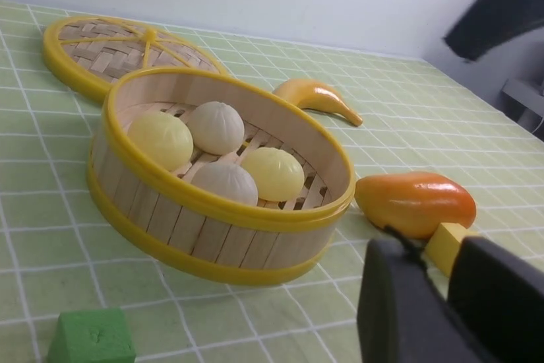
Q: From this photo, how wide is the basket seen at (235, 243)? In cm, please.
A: Maybe 19.5 centimetres.
